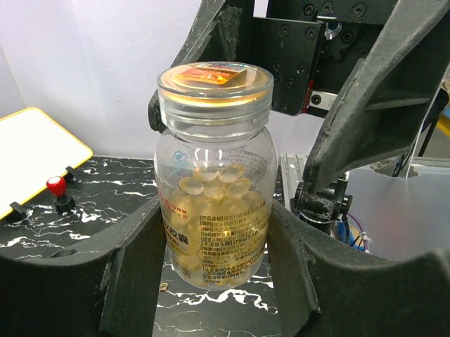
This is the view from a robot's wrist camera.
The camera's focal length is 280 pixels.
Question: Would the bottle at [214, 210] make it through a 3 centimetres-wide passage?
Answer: no

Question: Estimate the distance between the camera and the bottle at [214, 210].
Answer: 9.9 centimetres

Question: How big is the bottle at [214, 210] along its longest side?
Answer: 9.4 centimetres

